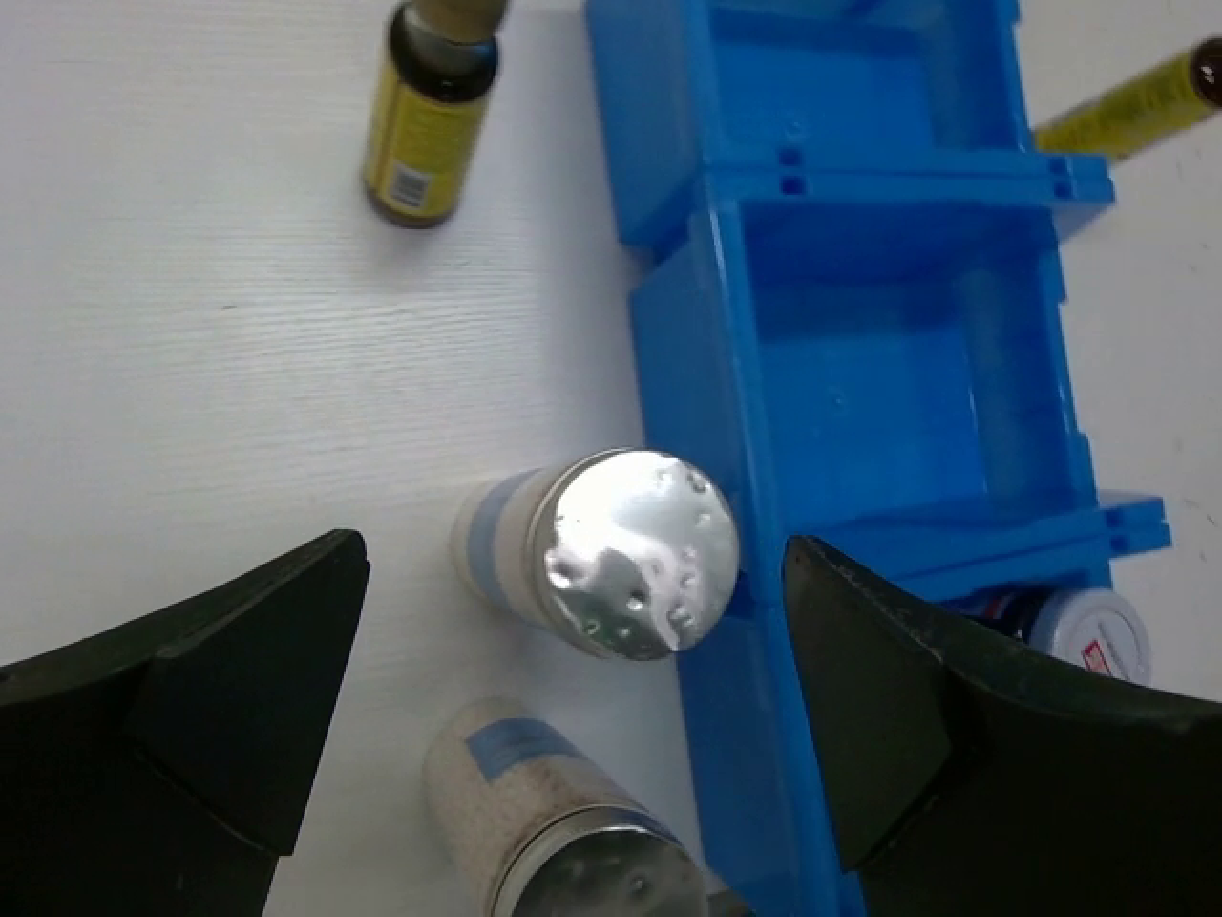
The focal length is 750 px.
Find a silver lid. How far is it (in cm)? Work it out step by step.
Location: (604, 860)
Opposite edges: (514, 862), (692, 862)
Apparent size = 692 - 514 = 178 px
Actual size ≈ 4.7 cm
Distance = focal length · actual size / apparent size = 750 · 4.7 / 178 = 19.8 cm
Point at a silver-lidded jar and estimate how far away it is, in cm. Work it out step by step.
Location: (608, 549)
Opposite edges: (556, 633), (648, 449)
Apparent size = √((648 - 556)² + (633 - 449)²) = 206 px
Actual size ≈ 5.5 cm
Distance = focal length · actual size / apparent size = 750 · 5.5 / 206 = 20.0 cm
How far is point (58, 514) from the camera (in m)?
0.283
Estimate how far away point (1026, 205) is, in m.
0.312
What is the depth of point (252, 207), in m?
0.314
